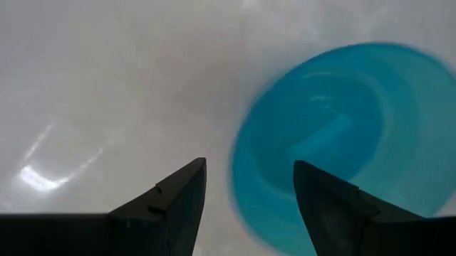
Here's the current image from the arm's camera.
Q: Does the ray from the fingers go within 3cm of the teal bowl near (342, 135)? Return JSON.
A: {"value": false}
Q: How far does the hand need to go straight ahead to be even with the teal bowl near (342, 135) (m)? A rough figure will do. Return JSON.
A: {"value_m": 0.03}
